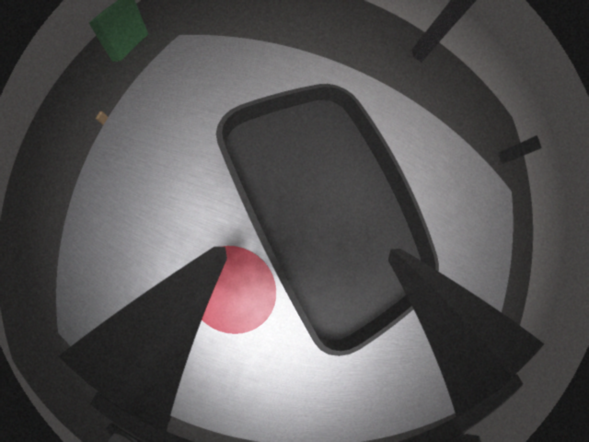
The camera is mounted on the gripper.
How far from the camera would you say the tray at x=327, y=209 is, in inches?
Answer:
Approximately 7.5 in
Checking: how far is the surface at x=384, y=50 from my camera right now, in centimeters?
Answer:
Approximately 154.0 cm
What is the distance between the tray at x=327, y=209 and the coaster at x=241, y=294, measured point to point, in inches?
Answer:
Approximately 4.5 in
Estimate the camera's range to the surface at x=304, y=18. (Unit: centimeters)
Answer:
Approximately 144.9 cm
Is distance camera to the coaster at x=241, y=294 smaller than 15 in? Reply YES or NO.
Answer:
YES
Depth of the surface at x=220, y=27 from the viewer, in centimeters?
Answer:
Approximately 128.0 cm
